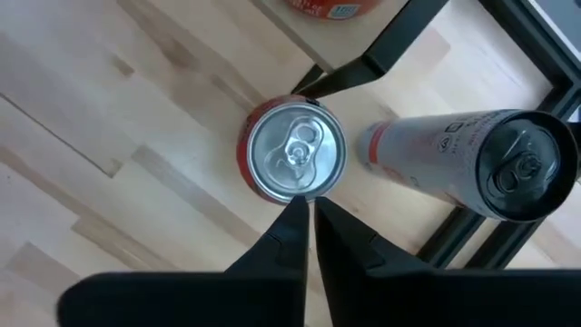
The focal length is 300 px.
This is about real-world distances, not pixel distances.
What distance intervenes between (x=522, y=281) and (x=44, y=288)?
1.145ft

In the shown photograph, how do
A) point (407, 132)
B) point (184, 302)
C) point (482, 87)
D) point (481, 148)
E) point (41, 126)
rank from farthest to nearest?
point (482, 87)
point (41, 126)
point (407, 132)
point (481, 148)
point (184, 302)

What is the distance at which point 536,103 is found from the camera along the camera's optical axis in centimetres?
31.0

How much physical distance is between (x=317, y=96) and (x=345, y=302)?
0.436 feet

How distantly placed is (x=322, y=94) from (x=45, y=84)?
0.786 feet

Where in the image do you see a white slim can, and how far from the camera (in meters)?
(472, 168), 0.138 meters

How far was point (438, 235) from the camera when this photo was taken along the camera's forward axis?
1.005 feet

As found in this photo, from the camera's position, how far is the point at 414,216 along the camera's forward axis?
0.303 m

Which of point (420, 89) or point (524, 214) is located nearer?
point (524, 214)

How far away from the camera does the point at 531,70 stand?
1.005 ft

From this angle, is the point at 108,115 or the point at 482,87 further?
the point at 482,87

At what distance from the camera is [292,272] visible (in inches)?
2.27

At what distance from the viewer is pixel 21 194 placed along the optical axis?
25.2 cm

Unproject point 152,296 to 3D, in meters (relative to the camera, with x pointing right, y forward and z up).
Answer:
(-0.016, 0.034, -0.016)

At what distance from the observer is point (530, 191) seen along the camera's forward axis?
141 mm

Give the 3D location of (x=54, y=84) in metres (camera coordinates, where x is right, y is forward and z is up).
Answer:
(-0.199, 0.247, 0.065)

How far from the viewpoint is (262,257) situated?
0.206 ft

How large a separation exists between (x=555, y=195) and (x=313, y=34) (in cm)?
14.0

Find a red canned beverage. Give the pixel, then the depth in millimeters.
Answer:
(297, 151), 157 millimeters
